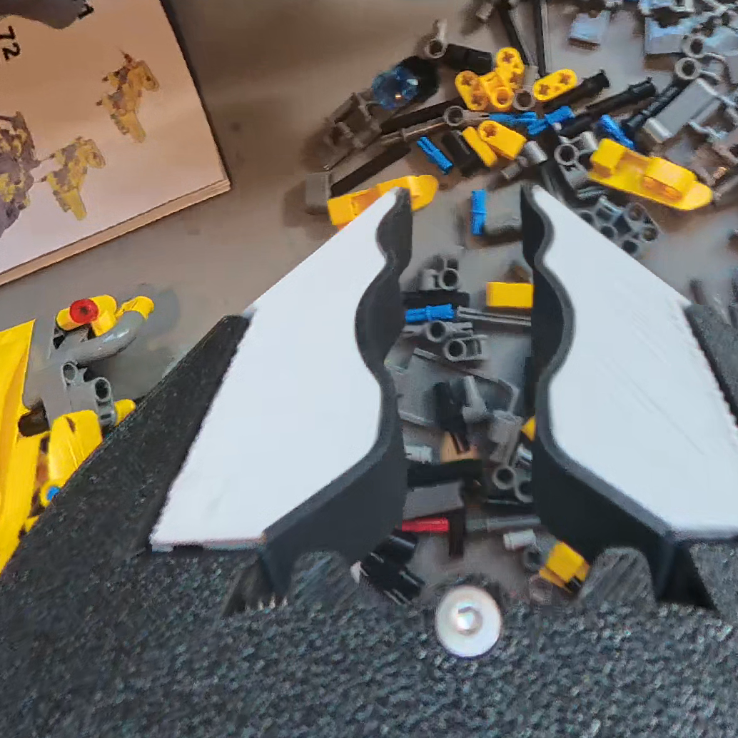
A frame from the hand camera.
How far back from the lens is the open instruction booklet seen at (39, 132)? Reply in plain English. It's 235 mm away.
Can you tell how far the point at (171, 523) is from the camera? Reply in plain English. Its depth is about 73 mm.
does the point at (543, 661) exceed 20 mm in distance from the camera yes
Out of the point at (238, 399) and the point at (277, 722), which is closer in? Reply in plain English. It looks like the point at (277, 722) is nearer.
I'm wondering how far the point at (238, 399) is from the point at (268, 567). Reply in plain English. That's roughly 24 mm.
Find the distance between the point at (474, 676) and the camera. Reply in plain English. About 55 mm.
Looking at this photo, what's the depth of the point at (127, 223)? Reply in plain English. 227 mm, roughly.
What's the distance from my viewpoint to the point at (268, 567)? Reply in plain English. 71 mm from the camera.
